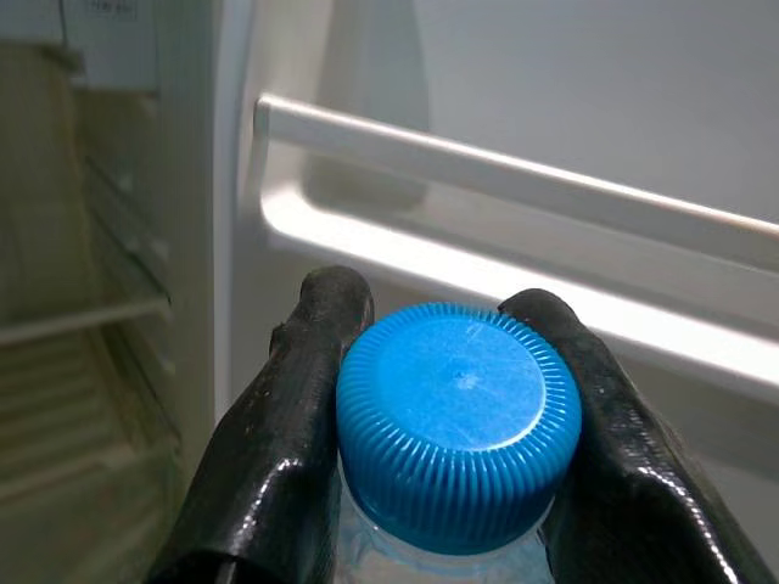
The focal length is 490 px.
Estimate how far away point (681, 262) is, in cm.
15.7
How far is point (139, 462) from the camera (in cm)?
50.3
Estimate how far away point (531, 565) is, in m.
0.065
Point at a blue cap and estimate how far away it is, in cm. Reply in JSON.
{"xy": [458, 408], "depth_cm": 6.2}
